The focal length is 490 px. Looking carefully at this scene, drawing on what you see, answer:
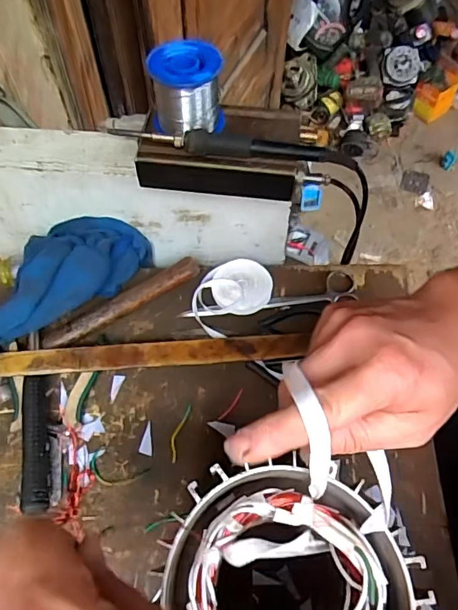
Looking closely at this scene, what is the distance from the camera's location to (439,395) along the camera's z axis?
24.5 cm

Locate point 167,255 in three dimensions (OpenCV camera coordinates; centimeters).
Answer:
(-7.4, -6.0, 58.2)

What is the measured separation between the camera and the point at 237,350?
0.480 metres

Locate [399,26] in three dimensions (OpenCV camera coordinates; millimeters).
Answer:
(493, -805, 1388)

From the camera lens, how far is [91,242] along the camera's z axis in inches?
19.96

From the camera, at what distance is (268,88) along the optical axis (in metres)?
1.199

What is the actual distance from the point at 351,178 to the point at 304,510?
128.9 cm

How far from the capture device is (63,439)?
17.90 inches

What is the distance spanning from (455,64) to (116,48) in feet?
3.442

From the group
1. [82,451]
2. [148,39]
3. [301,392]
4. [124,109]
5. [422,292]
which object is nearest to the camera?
[301,392]

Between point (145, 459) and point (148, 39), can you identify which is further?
point (148, 39)

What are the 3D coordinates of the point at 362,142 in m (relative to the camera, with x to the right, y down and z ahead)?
(0.401, -0.489, 1.453)

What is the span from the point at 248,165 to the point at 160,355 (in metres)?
0.196

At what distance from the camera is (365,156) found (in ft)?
4.972

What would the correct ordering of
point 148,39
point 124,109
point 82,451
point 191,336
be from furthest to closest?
point 124,109, point 148,39, point 191,336, point 82,451

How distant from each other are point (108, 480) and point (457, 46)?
1404mm

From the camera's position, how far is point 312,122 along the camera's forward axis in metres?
1.497

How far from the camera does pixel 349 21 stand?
1314 millimetres

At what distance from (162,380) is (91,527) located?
14.3 cm

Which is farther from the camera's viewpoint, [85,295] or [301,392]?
[85,295]

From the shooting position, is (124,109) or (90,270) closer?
(90,270)

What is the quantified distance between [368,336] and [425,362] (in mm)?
29

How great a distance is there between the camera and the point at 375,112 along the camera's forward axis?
1.440 m
